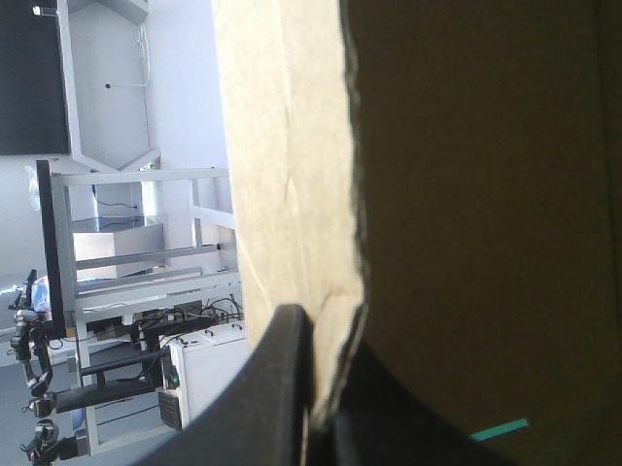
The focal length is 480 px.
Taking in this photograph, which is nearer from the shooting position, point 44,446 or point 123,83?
point 44,446

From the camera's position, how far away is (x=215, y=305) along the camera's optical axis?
358.8 centimetres

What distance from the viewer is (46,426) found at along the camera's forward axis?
3.273 metres

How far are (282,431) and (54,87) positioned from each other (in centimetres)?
520.7

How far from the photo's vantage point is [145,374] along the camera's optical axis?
3.060 metres

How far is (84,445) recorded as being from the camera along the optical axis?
3.389 meters

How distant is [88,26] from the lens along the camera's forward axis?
15.405 ft

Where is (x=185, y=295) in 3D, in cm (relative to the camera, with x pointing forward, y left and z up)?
(345.0, 87.7, -62.2)

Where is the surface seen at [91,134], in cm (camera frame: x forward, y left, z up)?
(467.3, 208.1, 72.1)

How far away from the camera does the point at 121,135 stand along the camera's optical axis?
4822 mm

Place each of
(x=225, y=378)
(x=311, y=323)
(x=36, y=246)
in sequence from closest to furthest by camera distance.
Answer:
1. (x=311, y=323)
2. (x=225, y=378)
3. (x=36, y=246)

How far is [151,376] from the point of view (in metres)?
3.071

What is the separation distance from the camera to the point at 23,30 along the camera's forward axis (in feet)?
14.521

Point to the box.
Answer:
(466, 175)

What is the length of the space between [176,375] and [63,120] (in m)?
2.919

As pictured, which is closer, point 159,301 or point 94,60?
point 159,301

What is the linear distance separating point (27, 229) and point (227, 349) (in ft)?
7.431

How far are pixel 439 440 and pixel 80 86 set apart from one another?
5.209 m
